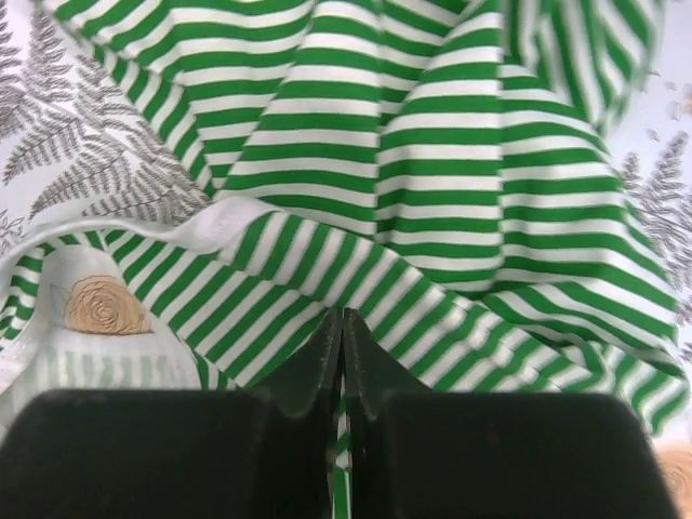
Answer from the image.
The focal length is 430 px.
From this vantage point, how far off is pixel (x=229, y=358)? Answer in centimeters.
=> Around 16.1 centimeters.
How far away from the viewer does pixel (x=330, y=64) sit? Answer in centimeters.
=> Around 13.1 centimeters.
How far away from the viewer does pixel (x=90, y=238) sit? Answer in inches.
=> Around 7.4 inches.
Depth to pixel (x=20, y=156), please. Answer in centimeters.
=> Around 18.5 centimeters.
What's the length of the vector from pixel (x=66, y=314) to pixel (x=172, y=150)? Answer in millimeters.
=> Around 96 millimeters.
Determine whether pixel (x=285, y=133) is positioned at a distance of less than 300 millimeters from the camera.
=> Yes.
